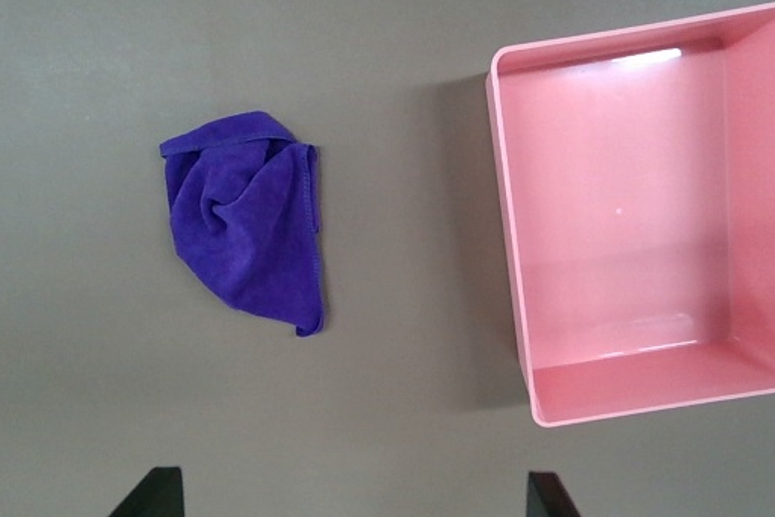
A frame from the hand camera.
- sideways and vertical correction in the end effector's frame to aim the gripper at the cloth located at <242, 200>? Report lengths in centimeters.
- It's 12.4 cm left and 8.0 cm up.
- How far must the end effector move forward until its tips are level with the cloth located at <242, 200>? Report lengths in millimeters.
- 364 mm more.
